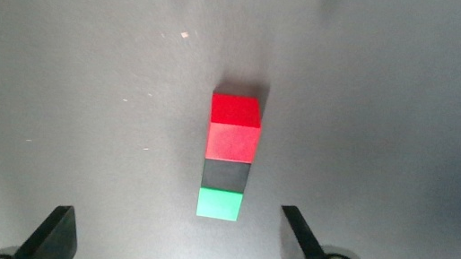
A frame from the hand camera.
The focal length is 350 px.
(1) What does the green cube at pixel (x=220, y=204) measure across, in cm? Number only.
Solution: 3.4
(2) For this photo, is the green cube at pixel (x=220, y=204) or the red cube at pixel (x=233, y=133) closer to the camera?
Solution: red cube
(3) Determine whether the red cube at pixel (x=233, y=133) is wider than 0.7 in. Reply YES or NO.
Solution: YES
